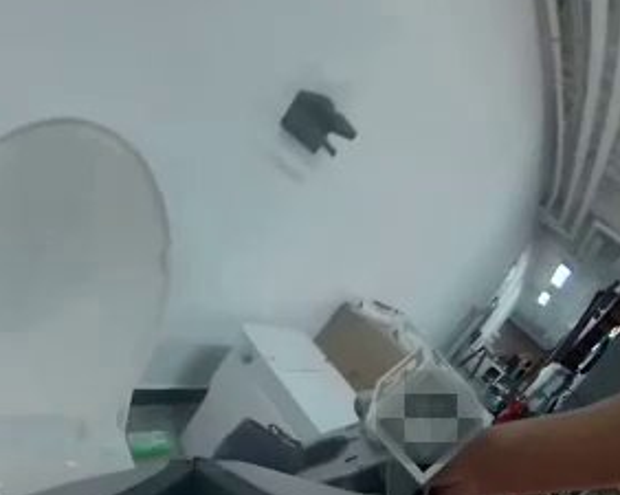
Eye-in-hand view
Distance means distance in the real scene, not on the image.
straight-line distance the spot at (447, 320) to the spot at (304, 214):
276.0 cm
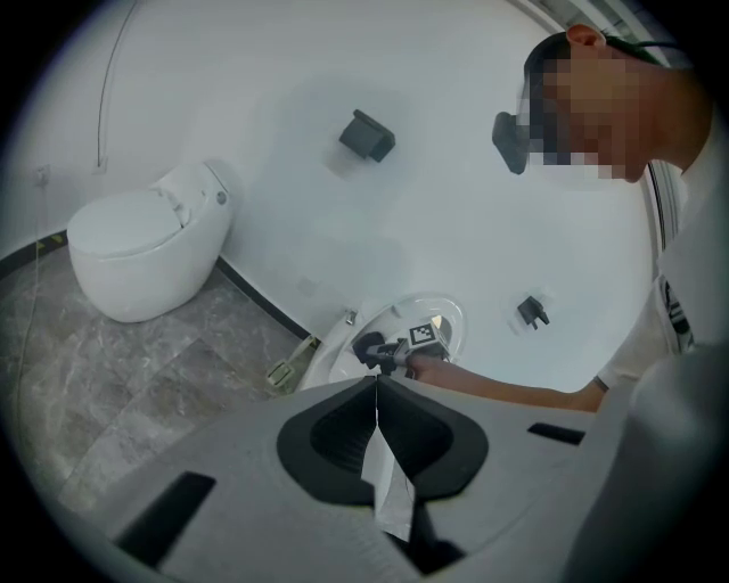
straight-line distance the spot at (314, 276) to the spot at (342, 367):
47.7 cm
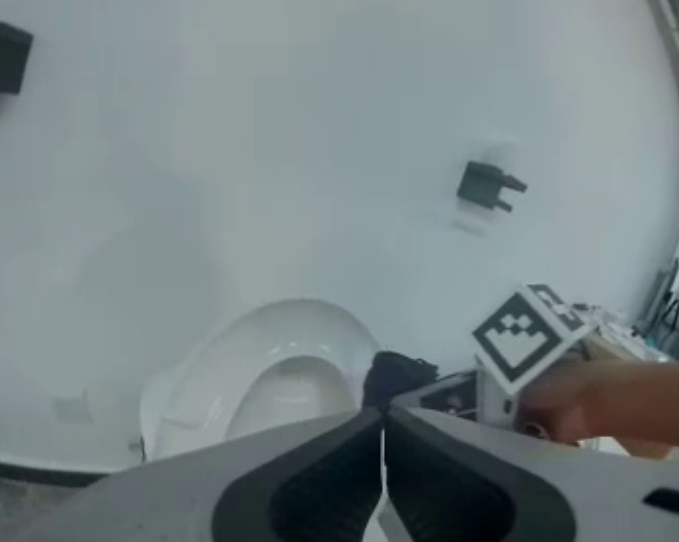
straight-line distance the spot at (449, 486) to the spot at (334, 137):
60.1 cm
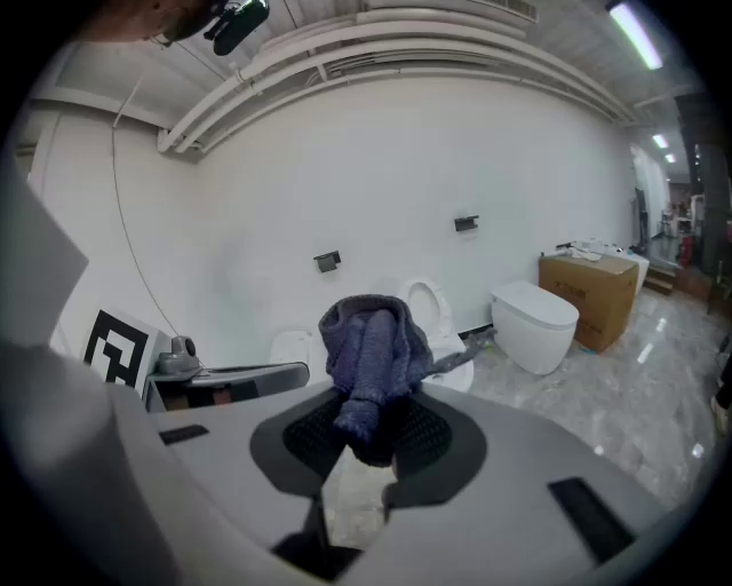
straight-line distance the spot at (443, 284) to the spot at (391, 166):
103.5 cm
